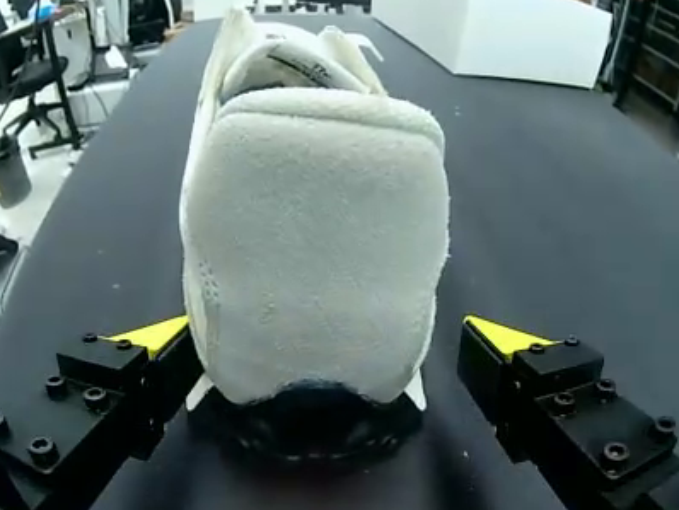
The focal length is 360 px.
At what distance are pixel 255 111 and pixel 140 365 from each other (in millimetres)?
61

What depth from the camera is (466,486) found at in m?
0.111

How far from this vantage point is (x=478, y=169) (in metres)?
0.255

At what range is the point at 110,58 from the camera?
4.446ft

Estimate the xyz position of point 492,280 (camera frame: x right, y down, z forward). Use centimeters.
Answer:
(8.1, 1.6, 18.2)

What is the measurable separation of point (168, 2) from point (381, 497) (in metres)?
4.442

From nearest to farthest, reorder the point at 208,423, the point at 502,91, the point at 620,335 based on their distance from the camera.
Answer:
the point at 208,423 → the point at 620,335 → the point at 502,91

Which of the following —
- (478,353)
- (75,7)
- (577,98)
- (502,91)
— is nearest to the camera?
(478,353)

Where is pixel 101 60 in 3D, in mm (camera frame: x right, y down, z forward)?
(-1225, -934, 1342)

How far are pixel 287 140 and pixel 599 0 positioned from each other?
3.609m

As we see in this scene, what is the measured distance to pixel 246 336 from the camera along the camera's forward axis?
0.075 m

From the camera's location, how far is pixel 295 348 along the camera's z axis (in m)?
0.076

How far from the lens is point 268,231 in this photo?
68 millimetres

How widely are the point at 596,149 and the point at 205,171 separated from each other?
1.307ft

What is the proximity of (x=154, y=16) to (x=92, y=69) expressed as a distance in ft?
8.237

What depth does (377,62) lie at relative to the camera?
0.413m

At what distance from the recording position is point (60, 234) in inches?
7.12

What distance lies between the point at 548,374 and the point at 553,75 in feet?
1.786

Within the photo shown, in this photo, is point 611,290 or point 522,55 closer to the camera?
point 611,290

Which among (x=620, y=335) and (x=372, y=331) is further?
(x=620, y=335)

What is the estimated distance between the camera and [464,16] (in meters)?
0.346

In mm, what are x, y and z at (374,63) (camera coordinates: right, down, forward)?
(45, -239, 408)

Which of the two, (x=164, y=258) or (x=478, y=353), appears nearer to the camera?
(x=478, y=353)
